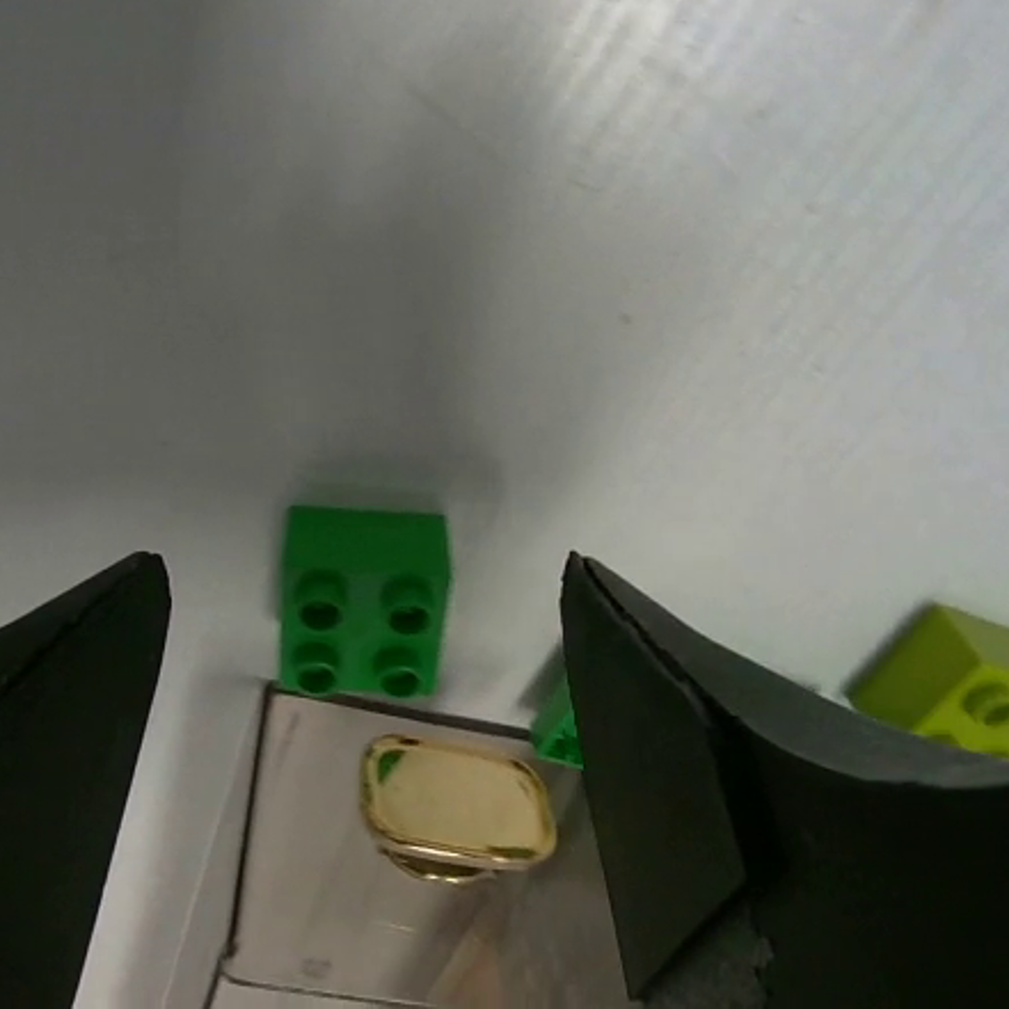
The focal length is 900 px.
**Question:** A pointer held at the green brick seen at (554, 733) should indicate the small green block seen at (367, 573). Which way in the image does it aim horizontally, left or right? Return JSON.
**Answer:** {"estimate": "left"}

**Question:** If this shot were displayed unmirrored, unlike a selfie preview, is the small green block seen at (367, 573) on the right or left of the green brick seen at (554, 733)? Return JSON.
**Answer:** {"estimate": "left"}

